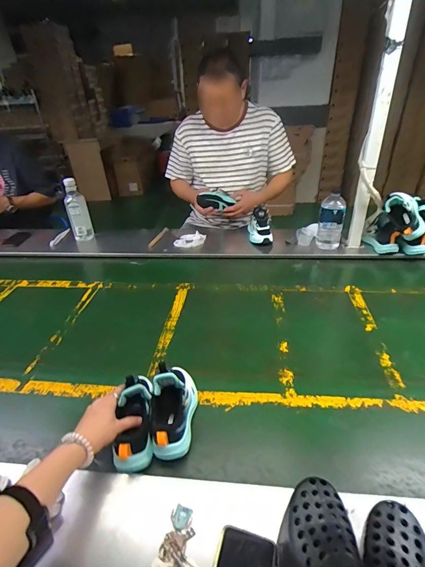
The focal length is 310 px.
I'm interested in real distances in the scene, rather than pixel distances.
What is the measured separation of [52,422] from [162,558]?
0.337m

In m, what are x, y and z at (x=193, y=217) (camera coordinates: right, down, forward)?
(-0.101, -0.342, 1.613)

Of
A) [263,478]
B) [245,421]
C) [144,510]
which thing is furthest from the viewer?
[245,421]

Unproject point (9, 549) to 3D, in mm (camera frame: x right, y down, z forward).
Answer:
(-222, 291, 341)

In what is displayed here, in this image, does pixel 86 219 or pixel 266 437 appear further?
pixel 86 219

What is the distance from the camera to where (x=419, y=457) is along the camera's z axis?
53.5 cm

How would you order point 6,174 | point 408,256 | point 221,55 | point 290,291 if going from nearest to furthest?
point 290,291 < point 408,256 < point 221,55 < point 6,174

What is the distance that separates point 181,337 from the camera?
821 millimetres

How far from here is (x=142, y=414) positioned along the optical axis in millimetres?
560

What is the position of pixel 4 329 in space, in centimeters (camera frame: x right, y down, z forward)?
(-59.9, 13.3, 89.9)

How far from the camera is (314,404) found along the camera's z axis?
631 mm

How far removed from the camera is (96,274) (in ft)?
4.052

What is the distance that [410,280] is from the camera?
3.663ft

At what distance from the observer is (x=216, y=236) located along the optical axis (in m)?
1.400

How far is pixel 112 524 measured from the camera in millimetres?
466

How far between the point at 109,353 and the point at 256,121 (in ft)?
3.806

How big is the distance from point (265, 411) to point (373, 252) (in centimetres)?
77.5

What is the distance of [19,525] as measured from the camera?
1.170ft

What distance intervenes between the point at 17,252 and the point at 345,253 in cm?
123.5

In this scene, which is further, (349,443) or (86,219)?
(86,219)

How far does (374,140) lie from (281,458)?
0.924 meters

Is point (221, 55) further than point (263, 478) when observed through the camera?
Yes

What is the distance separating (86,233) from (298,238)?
851 mm
